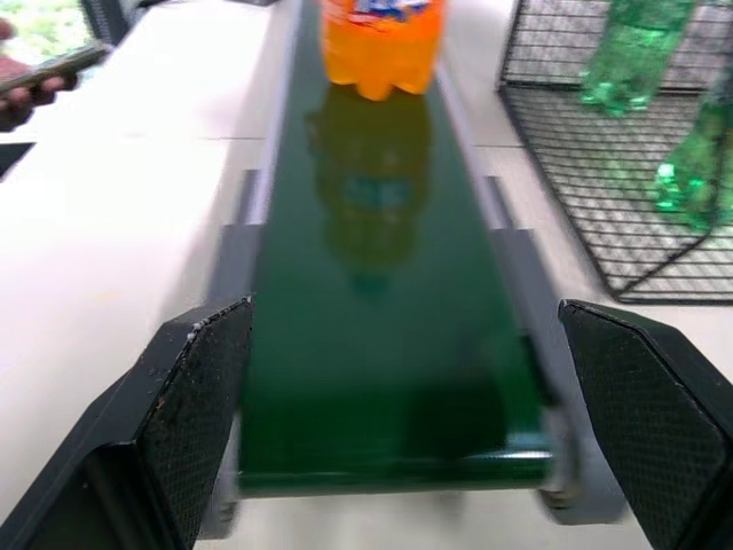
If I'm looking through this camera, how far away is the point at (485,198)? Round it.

20 cm.

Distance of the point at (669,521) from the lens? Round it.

7 cm.

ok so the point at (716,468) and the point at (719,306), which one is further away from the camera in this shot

The point at (719,306).

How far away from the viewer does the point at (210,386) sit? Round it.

8 cm.

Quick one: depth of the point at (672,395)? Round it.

6 cm.

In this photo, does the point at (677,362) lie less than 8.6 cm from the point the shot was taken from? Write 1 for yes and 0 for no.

1

